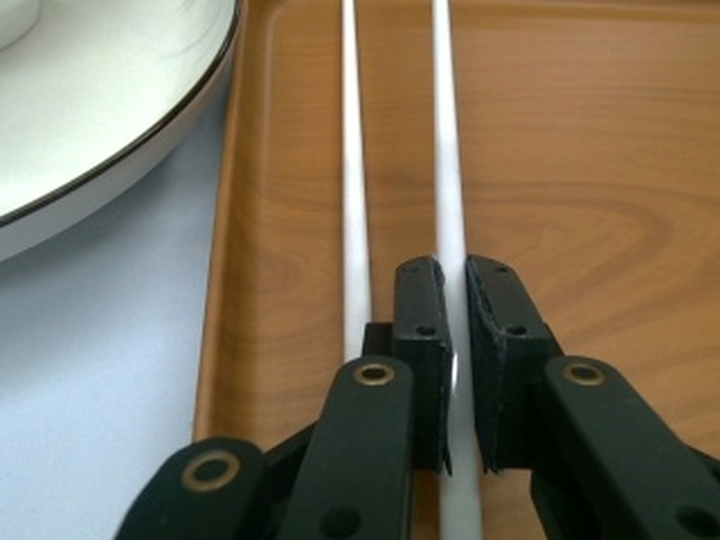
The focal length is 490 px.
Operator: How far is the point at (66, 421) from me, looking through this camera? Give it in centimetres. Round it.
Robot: 10 cm
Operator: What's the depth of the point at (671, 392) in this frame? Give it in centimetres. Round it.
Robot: 11 cm
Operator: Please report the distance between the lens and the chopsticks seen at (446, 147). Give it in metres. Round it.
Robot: 0.13 m
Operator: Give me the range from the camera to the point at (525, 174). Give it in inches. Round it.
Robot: 6 in
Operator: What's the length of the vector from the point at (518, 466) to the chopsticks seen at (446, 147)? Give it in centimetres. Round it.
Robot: 9 cm
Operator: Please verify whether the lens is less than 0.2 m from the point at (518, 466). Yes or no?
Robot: Yes
